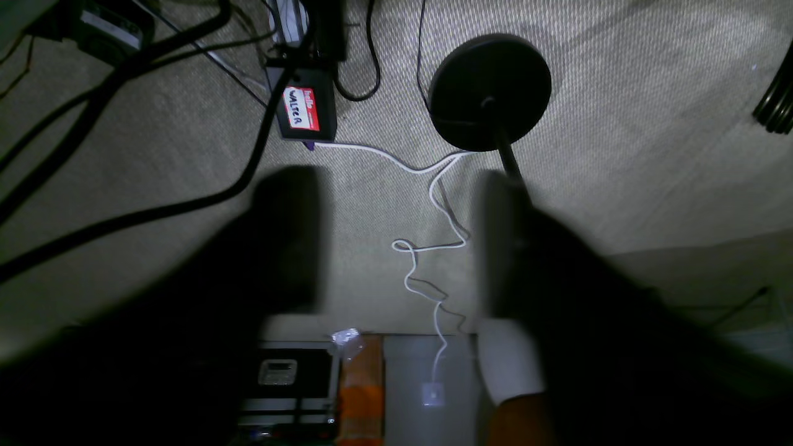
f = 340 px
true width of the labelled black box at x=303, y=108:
10cm
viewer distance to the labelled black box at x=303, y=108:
58cm
